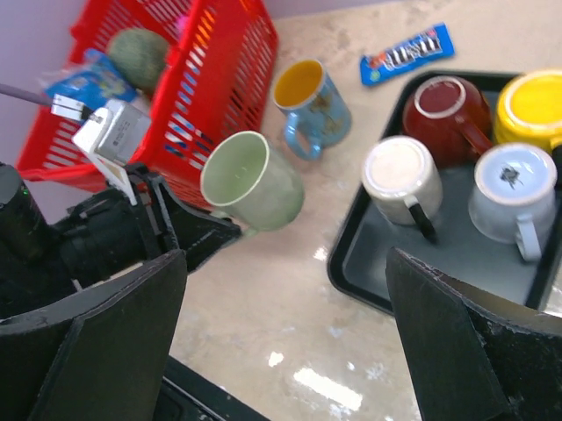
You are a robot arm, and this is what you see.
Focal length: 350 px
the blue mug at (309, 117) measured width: 8.8cm
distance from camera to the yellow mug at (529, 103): 35.3cm
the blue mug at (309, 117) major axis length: 13.1cm
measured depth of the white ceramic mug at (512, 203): 32.3cm
